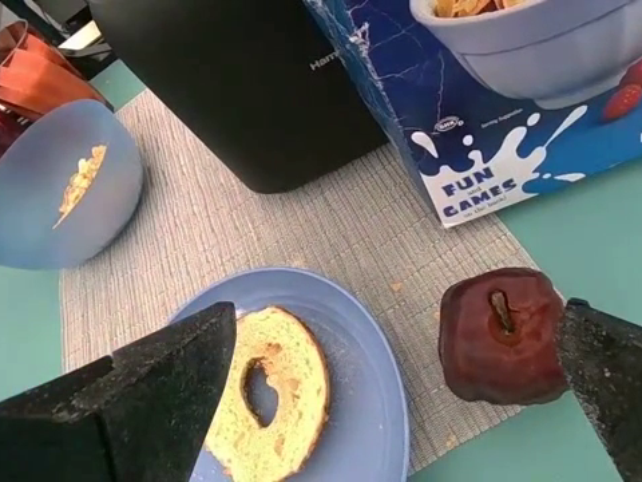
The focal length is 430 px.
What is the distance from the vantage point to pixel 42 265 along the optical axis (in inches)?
15.63

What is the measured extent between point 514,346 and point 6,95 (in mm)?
540

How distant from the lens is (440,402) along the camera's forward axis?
230mm

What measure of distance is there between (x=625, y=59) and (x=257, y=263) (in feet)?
0.842

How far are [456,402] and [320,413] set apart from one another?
7.4 cm

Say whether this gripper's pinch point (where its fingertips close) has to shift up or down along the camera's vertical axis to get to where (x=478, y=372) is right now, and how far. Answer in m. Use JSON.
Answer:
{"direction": "down", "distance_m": 0.034}

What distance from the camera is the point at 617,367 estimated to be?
3.09 inches

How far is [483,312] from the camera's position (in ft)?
0.568

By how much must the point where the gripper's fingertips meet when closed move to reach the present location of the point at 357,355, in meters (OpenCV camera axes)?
(0.004, 0.048, 0.143)

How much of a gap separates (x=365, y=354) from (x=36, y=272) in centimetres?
38.9

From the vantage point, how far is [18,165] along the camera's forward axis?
1.491 feet

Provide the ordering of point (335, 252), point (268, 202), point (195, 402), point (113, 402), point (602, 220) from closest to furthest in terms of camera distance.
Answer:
point (113, 402)
point (195, 402)
point (602, 220)
point (335, 252)
point (268, 202)

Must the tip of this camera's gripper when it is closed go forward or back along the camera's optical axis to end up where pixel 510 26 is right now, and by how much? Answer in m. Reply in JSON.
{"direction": "forward", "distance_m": 0.061}

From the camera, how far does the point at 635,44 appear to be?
6.97 inches

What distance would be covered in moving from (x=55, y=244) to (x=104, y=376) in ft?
1.175

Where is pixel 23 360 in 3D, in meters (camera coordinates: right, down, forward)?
(-0.273, 0.110, 0.413)

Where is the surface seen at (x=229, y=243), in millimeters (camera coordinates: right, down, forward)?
(-73, 2, 355)

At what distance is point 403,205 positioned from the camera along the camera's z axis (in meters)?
0.294

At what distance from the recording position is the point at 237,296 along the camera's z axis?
30.2 centimetres

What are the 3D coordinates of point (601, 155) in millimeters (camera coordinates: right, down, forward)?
(152, -46, 223)

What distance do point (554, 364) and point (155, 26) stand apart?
0.775ft

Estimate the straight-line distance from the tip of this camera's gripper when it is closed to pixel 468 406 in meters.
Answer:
0.147

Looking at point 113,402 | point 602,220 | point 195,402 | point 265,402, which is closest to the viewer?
point 113,402

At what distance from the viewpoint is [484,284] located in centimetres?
17.9

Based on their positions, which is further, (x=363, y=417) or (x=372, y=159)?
(x=372, y=159)

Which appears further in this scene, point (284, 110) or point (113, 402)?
point (284, 110)

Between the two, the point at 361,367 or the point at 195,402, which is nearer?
the point at 195,402
